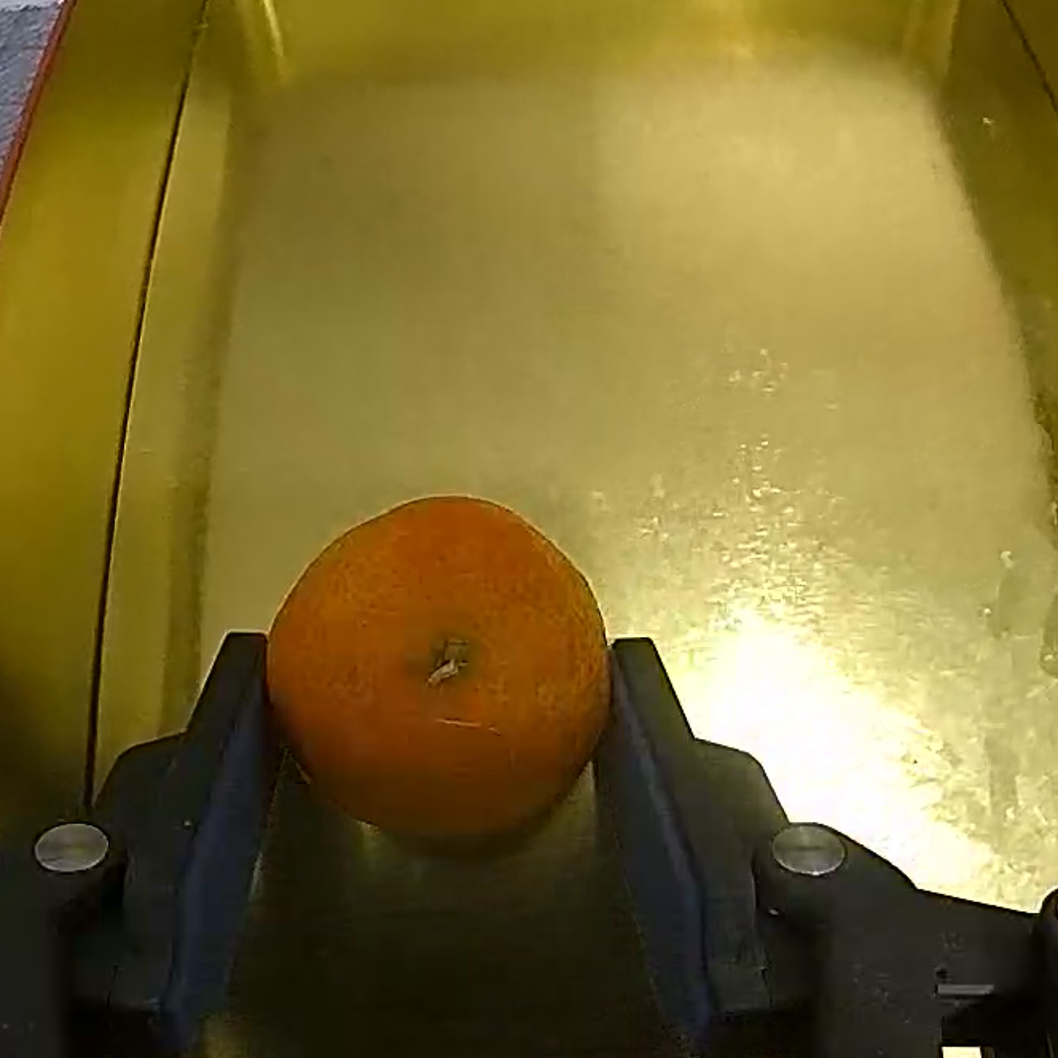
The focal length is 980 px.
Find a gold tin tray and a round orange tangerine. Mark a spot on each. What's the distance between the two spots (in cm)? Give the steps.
Gold tin tray: at (735, 158), depth ≈ 16.3 cm
Round orange tangerine: at (434, 668), depth ≈ 9.7 cm
Difference across the image ≈ 8.8 cm
Depth difference = 16.3 − 9.7 = 6.6 cm
Straight-line distance = √(difference across the image² + depth difference²) = √(8.8² + 6.6²) = 11.0 cm
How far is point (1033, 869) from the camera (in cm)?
10.8
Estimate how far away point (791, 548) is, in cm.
13.3
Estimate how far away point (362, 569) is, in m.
0.105
